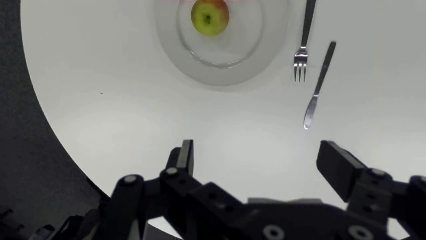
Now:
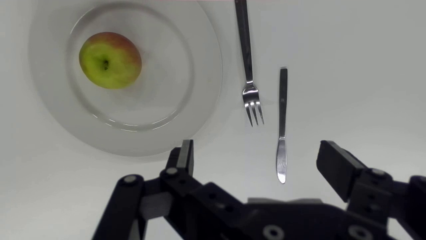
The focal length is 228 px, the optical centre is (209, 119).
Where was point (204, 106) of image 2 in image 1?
[263, 59]
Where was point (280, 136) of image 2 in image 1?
[314, 93]
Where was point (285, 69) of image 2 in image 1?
[334, 43]
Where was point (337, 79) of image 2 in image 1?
[375, 59]
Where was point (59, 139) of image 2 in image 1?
[159, 61]
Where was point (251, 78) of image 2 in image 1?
[304, 45]
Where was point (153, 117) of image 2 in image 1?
[225, 59]
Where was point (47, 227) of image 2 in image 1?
[138, 118]
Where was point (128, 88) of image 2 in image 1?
[214, 35]
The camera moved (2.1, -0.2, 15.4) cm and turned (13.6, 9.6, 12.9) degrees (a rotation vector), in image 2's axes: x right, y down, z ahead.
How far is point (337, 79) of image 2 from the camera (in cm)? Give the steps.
Same point in image 1: (375, 59)
Lens distortion: small
Without the rotation = (375, 59) rotated by (-13.6, -9.6, -12.9) degrees = (308, 90)
Shift in x = 308 - 337 = -29 px
Pixels from centre = 308 - 209 = 99 px
Depth = (focal length · move right - pixels from centre · move ahead) / shift = (228 · 2.1 - 99 · 15.4) / (-29) = (478.8 - 1524.6) / (-29) = -1045.8 / (-29) = 36.1 cm
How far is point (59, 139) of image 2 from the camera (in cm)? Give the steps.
Same point in image 1: (159, 61)
Lens distortion: small
Without the rotation = (159, 61) rotated by (-13.6, -9.6, -12.9) degrees = (113, 132)
Shift in x = 113 - 59 = 54 px
Pixels from centre = 113 - 209 = -96 px
Depth = (focal length · move right - pixels from centre · move ahead) / shift = (228 · 2.1 - (-96) · 15.4) / 54 = (478.8 - (-1478.4)) / 54 = 1957.2 / 54 = 36.2 cm
